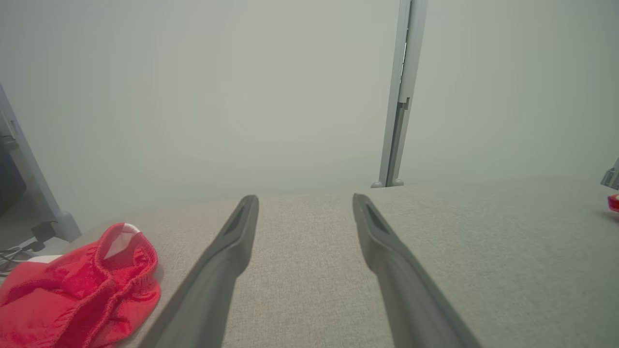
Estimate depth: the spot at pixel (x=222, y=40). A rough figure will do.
About 56 centimeters.
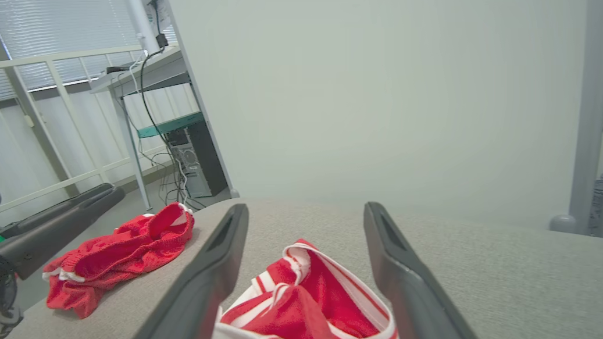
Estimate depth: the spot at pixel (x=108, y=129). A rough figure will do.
About 215 centimeters.
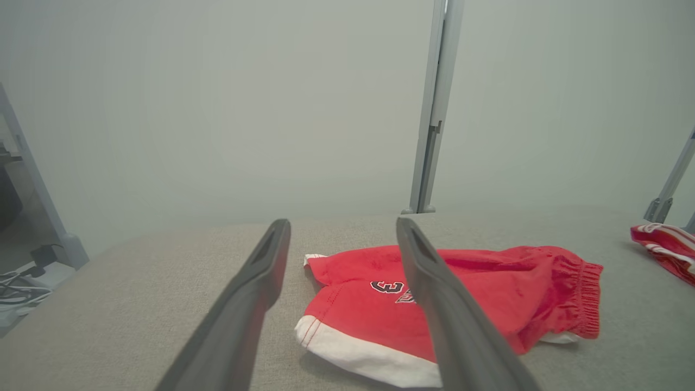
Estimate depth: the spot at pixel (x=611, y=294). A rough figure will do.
About 32 centimeters.
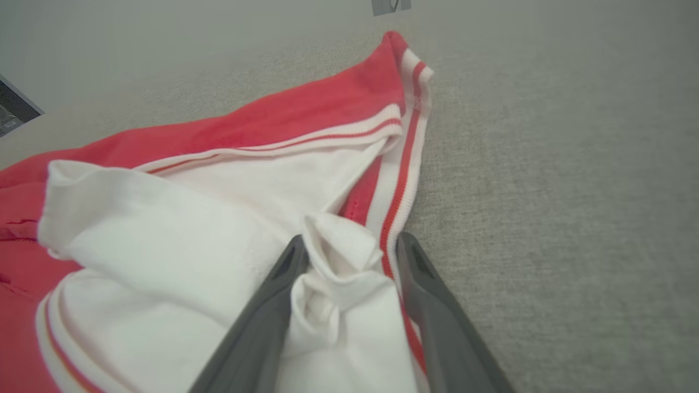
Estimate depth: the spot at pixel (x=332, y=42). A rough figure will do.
About 19 centimeters.
